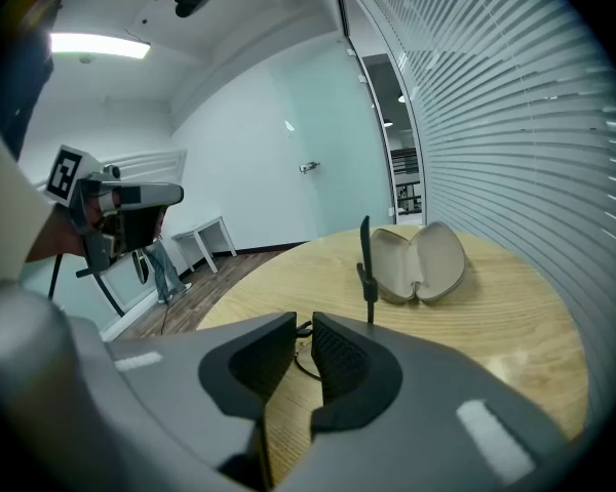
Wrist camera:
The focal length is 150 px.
| farther of the case near (418, 262) and pixel (364, 211) | Pixel (364, 211) |
| farther of pixel (230, 224) and pixel (345, 210) | Pixel (230, 224) |
| farther of pixel (328, 165) and pixel (331, 213) | Pixel (331, 213) |
| farther of pixel (244, 181) and pixel (216, 212) | Pixel (216, 212) |
| dist pixel (364, 211) to the case near (418, 262) | 1.52 meters |
